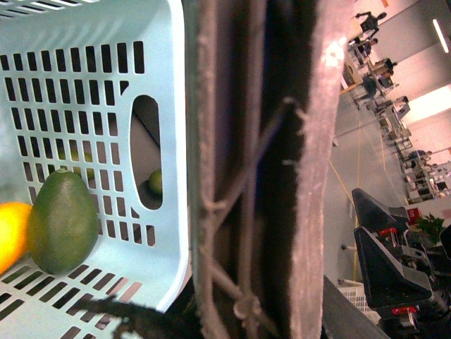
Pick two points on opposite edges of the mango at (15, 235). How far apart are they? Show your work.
Actual span ≈ 5.6 cm
Edge pixels: (15, 202), (15, 261)
Span in pixels = 261 - 202 = 59 px
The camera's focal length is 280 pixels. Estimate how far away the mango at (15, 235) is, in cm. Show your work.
Distance from the camera = focal length · actual span / span in pixels = 280 · 5.6 / 59 = 26.6 cm
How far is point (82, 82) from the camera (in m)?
0.26
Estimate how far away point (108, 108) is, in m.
0.26
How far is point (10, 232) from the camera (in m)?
0.25
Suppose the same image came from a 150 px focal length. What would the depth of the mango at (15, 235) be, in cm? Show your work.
Distance from the camera = focal length · actual span / span in pixels = 150 · 5.6 / 59 = 14.2 cm
